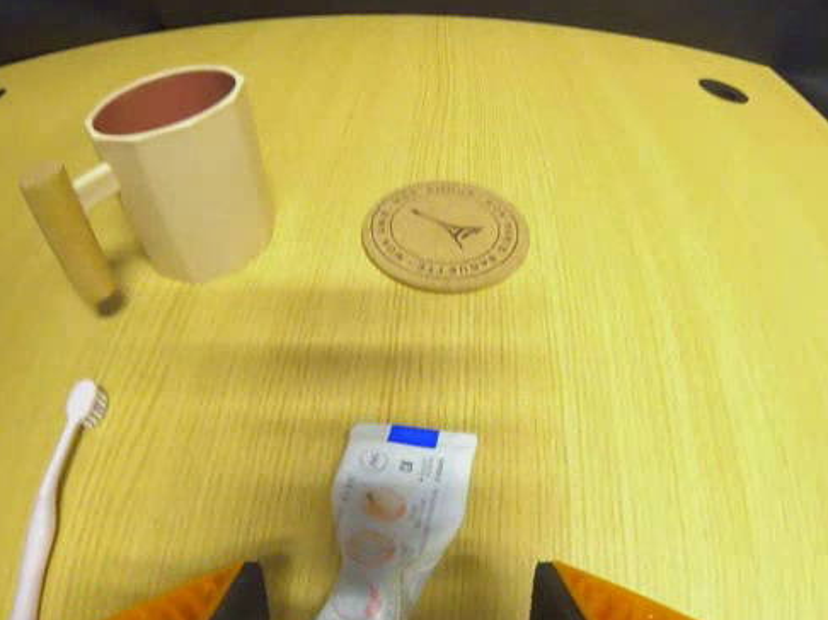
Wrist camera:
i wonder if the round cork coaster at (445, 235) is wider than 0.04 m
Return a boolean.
True
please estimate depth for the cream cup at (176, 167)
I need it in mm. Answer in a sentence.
The camera is separated from the cream cup at (176, 167) by 214 mm.
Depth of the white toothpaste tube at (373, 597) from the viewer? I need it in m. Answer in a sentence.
The camera sees the white toothpaste tube at (373, 597) at a depth of 0.154 m.
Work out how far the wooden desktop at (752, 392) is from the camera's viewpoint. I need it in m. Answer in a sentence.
The distance from the camera to the wooden desktop at (752, 392) is 0.221 m.
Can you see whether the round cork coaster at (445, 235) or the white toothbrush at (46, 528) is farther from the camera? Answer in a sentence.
When the round cork coaster at (445, 235) and the white toothbrush at (46, 528) are compared by camera distance, the farther is the round cork coaster.
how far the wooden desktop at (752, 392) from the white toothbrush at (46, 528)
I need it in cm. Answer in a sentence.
Going straight from the wooden desktop at (752, 392) to the white toothbrush at (46, 528) covers 32.4 cm.
